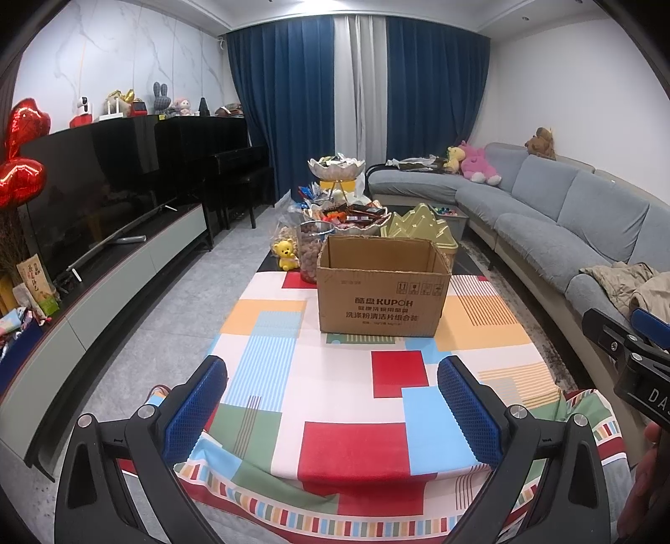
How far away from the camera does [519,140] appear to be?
71.93 inches

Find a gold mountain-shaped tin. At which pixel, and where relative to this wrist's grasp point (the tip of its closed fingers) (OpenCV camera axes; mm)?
(419, 223), offset (222, -190, 487)

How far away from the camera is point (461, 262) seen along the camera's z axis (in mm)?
751

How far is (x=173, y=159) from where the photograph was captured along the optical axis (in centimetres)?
148.5

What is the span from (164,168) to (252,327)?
176.0 centimetres

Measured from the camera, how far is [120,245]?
1.10 m

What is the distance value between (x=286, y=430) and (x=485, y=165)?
271.2 centimetres

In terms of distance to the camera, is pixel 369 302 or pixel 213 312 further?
pixel 213 312

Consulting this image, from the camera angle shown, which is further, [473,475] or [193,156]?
[193,156]

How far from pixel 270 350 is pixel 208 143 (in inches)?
84.11

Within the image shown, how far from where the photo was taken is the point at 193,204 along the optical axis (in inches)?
64.72

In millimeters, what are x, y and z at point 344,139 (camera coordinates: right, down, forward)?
(132, -1564, 2459)

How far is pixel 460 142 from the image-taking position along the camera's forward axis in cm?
237.0

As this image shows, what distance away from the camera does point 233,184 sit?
1982 mm

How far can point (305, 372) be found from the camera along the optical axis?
16.91 inches

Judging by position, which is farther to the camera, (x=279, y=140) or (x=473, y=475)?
(x=279, y=140)

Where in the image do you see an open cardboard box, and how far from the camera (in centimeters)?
(381, 288), 43.5 centimeters

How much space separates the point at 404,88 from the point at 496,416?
3.08 meters

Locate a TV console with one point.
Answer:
(105, 267)

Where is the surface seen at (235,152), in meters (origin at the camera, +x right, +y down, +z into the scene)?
(-0.789, -1.074, 1.795)
